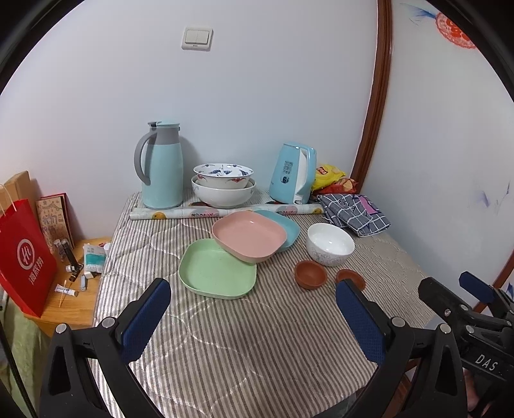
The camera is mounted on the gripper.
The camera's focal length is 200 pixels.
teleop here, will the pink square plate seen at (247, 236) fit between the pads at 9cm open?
no

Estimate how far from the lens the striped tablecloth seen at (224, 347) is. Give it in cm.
25.2cm

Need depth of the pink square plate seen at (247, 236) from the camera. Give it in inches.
17.1in

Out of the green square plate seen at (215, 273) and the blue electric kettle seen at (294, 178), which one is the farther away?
the blue electric kettle

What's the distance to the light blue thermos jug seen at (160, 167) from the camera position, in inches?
18.1in

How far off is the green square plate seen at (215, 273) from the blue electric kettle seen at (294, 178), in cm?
39.8cm

